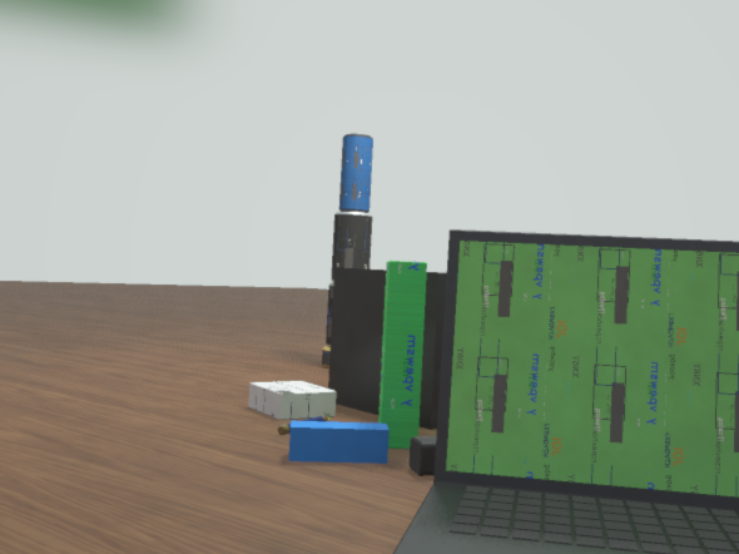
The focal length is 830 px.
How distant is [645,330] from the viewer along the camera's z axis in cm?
60.4

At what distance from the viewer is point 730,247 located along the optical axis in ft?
1.959

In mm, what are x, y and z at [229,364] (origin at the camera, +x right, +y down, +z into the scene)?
(-234, 147, 1407)

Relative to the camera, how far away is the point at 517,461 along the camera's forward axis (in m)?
0.614

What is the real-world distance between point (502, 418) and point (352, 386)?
41.2 cm

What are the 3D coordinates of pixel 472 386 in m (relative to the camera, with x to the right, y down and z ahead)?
(0.079, 0.083, 0.626)

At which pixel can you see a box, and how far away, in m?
(402, 351), 0.789 m

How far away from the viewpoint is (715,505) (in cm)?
58.2

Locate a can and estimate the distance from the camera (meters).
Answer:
[356, 173], 1.404 meters

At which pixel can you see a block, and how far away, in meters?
(338, 441), 0.724 meters

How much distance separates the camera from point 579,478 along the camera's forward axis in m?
0.603

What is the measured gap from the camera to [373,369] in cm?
97.9

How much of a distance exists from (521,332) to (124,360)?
935mm

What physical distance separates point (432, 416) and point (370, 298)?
171 millimetres

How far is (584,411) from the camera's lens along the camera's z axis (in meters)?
0.607

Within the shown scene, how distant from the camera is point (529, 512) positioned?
1.798 feet

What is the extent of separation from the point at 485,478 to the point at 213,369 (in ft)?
2.582
